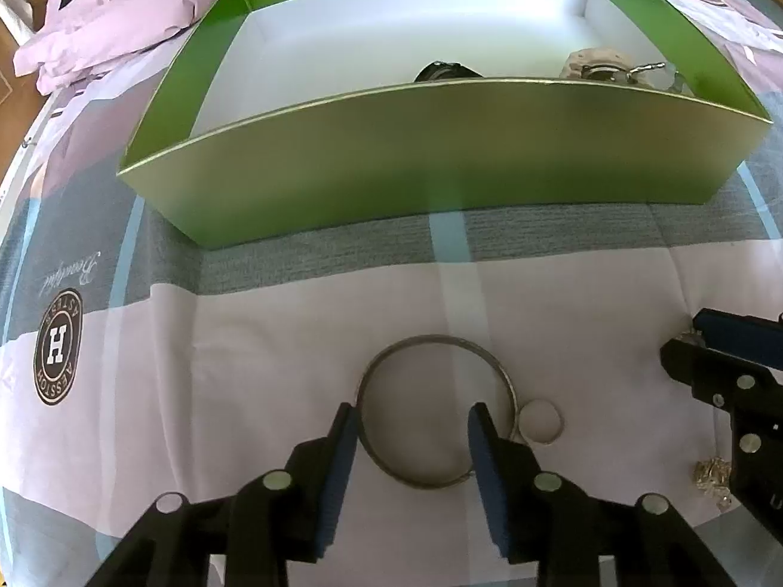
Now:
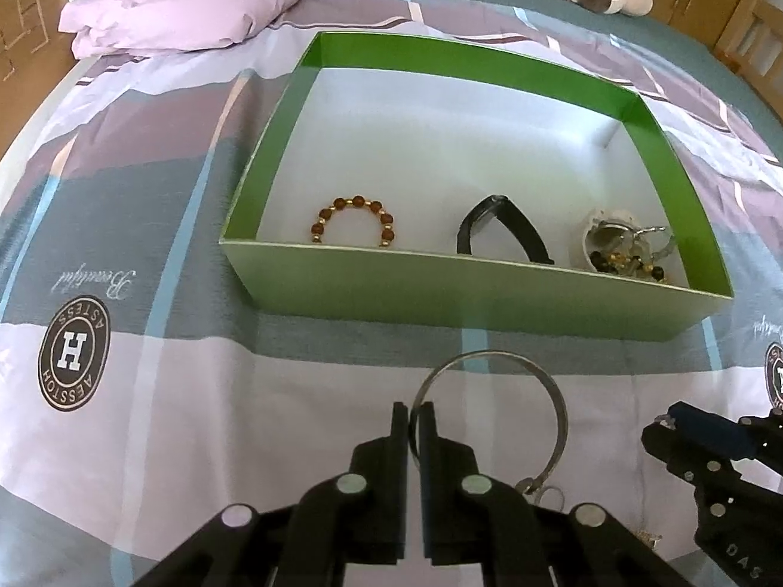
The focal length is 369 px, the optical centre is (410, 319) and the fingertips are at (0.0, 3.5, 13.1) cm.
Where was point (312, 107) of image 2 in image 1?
[249, 48]
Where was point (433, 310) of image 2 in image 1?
[390, 199]
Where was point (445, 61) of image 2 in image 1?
out of view
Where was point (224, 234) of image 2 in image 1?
[123, 164]
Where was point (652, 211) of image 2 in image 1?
[648, 56]
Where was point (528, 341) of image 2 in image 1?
[522, 216]
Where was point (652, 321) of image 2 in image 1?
[680, 175]
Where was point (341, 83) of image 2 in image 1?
[277, 21]
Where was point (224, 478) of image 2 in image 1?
[167, 433]
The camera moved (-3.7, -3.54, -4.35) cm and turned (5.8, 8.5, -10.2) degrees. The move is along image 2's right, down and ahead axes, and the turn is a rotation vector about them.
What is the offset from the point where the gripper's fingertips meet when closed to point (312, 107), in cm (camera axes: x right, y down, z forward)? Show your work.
Same point in image 1: (249, 48)
Lens distortion: too large to triangulate
Depth ≈ 23.2 cm
Right of the camera ≈ -7.2 cm
Down from the camera ≈ -15.7 cm
From the fingertips = (right, down, depth) - fingertips = (-7.2, -15.7, 23.2) - (0.0, 3.5, 13.1) = (-7.2, -19.2, 10.1) cm
Between the fingers? no
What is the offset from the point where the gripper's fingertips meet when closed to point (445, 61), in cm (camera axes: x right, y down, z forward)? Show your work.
Same point in image 1: out of view, so can't triangulate
Depth ≈ 23.0 cm
Right of the camera ≈ 2.6 cm
Down from the camera ≈ -19.8 cm
From the fingertips = (right, down, depth) - fingertips = (2.6, -19.8, 23.0) - (0.0, 3.5, 13.1) = (2.6, -23.3, 9.9) cm
Between the fingers? no
